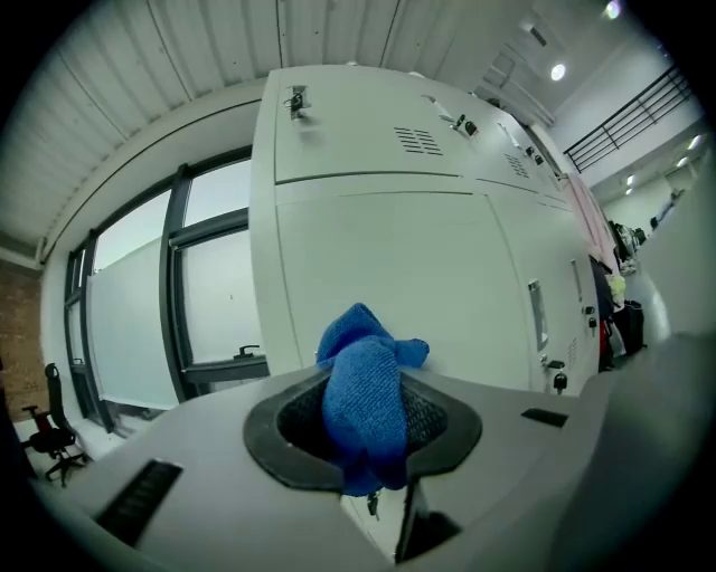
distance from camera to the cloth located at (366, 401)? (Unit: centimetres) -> I'd estimate 7.3 cm.
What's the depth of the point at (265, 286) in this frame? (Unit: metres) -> 0.137 m.
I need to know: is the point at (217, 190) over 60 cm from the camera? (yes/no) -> Yes.
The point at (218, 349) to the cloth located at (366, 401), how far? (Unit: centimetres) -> 104.8 cm
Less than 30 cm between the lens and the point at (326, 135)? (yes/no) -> Yes.
